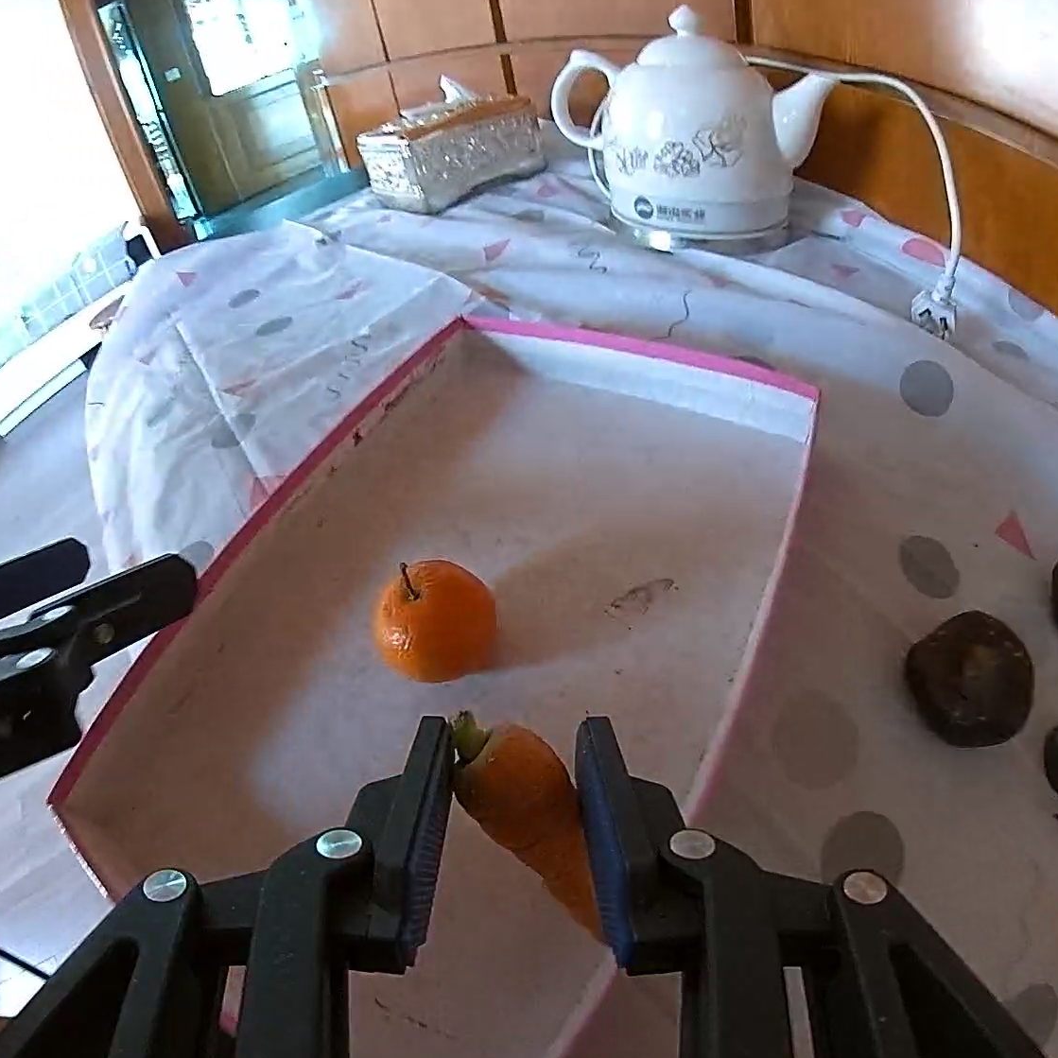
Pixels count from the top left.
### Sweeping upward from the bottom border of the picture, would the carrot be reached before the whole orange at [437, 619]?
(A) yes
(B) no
A

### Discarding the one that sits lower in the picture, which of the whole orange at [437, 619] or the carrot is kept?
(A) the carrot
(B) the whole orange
B

